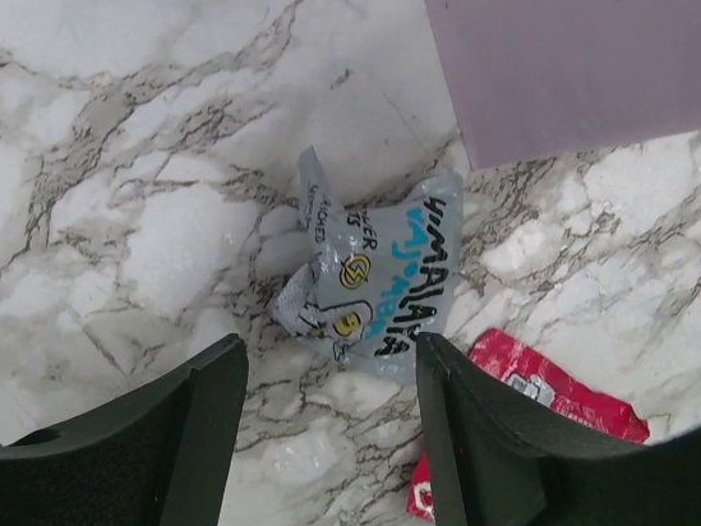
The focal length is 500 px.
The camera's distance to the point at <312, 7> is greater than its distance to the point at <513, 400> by 11.0 cm.
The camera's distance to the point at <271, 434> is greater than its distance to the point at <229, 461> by 8.9 cm.
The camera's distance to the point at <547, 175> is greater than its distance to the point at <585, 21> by 9.4 cm.
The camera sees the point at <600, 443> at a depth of 6.7 cm.
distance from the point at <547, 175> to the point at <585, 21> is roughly 10.1 cm
